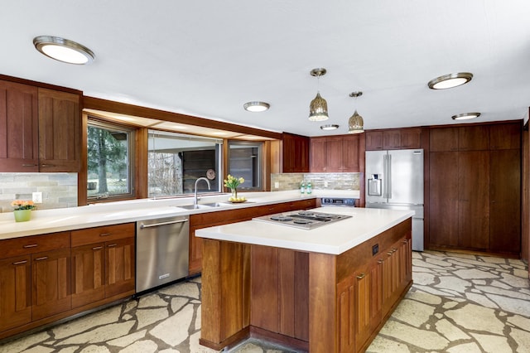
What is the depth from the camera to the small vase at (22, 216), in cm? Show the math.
Edges: (13, 215), (31, 215)
True span across the view: about 15.9 cm
Span in the image = 31 - 13 = 18 px
Focal length: about 290 px
Distance from the camera = focal length * true span / span in the image = 290 * 15.9 / 18 = 256.2 cm
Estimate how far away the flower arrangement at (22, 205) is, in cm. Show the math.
Edges: (11, 205), (35, 205)
True span across the view: about 21.0 cm
Span in the image = 35 - 11 = 24 px
Distance from the camera = focal length * true span / span in the image = 290 * 21.0 / 24 = 253.8 cm
